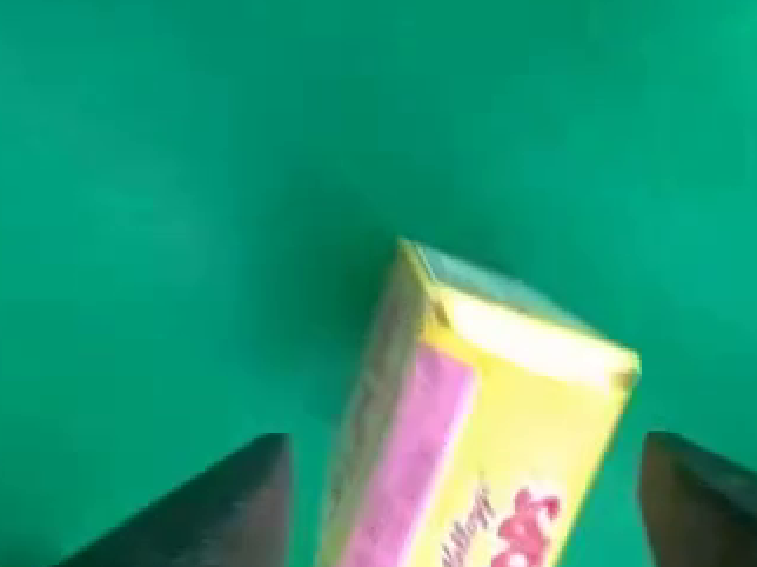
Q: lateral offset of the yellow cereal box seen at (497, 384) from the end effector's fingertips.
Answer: 0.4 cm to the right.
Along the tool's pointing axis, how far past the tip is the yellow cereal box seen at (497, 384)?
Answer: 2.3 cm.
